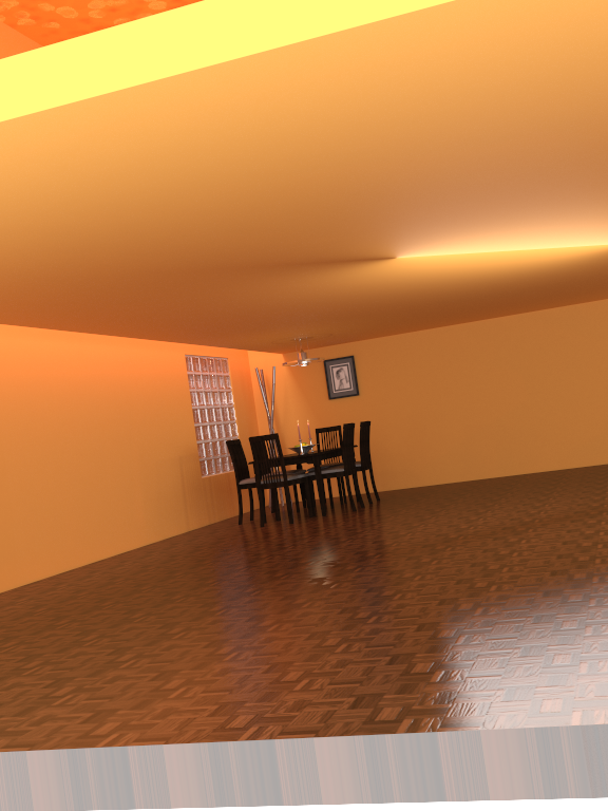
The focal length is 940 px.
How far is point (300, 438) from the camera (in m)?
8.75
